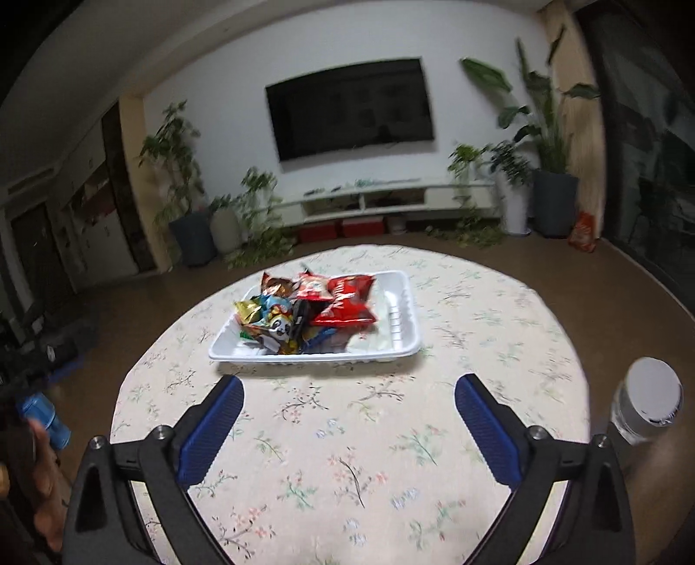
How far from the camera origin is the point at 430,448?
0.638 feet

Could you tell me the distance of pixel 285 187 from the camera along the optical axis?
2048 millimetres

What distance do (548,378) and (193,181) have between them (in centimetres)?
261.1

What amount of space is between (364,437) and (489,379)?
140 mm

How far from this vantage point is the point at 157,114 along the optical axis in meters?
1.59

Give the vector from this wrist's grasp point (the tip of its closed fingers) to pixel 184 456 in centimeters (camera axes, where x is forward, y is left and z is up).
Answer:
(-7.3, 4.8, -0.8)

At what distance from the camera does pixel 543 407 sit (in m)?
0.19

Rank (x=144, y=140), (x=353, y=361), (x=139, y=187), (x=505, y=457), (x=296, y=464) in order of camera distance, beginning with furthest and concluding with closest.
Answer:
(x=139, y=187) → (x=144, y=140) → (x=353, y=361) → (x=296, y=464) → (x=505, y=457)

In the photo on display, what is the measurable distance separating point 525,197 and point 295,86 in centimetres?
198.0

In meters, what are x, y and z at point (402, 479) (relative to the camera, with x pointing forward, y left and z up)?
(0.175, -0.043, -0.140)

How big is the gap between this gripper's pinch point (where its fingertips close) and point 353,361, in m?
0.16

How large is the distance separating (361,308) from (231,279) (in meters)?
1.86

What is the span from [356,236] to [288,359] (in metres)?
1.91

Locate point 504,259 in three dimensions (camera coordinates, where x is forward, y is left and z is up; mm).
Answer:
(1471, -994, 268)

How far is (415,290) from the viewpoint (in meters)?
0.42

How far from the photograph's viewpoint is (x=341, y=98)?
1.60 metres

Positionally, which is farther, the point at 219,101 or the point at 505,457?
the point at 219,101

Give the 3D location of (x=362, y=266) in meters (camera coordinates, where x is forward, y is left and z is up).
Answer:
(0.519, -0.028, 0.070)

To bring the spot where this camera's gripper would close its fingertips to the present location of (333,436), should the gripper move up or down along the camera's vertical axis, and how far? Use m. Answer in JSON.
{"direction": "down", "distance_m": 0.086}

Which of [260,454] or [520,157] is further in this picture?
[520,157]

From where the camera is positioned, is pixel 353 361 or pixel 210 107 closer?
pixel 353 361

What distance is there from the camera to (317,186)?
2043 millimetres

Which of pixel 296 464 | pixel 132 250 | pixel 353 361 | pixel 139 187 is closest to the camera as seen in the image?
pixel 296 464

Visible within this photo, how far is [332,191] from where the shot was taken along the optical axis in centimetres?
188.5

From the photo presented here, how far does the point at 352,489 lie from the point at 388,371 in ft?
0.45

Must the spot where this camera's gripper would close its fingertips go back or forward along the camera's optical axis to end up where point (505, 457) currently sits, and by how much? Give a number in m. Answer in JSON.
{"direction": "back", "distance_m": 0.069}

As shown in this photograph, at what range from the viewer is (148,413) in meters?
0.26
